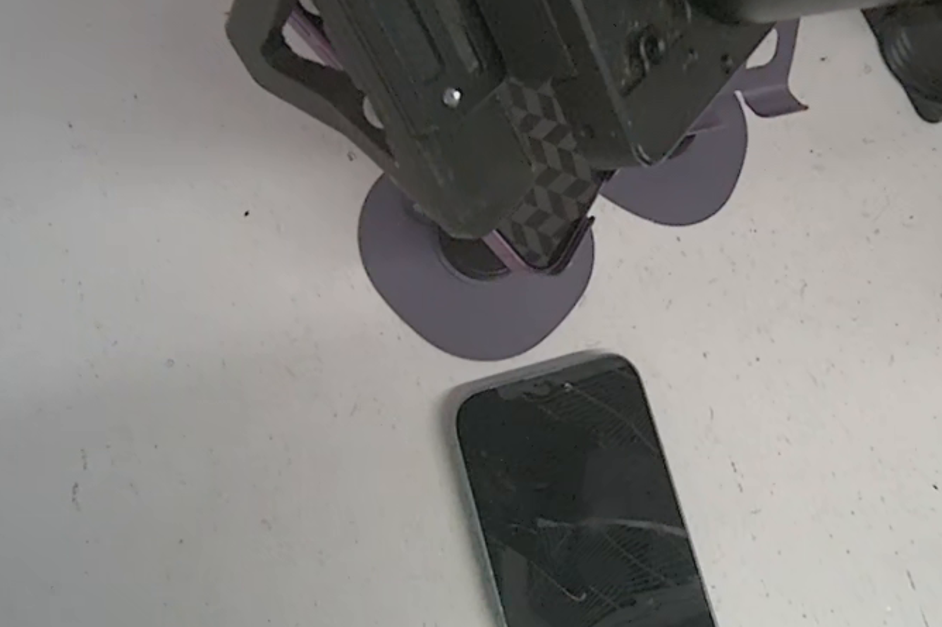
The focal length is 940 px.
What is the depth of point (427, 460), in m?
0.32
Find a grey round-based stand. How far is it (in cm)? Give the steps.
Pixel: (478, 303)
Endpoints: (360, 252), (575, 305)
Span in the image = sqrt((575 - 360)^2 + (305 - 252)^2) = 221 px
Actual span: about 8.0 cm
Depth = focal length * actual span / span in the image = 940 * 8.0 / 221 = 34.0 cm
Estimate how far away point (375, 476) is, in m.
0.31
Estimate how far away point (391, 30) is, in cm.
14.9
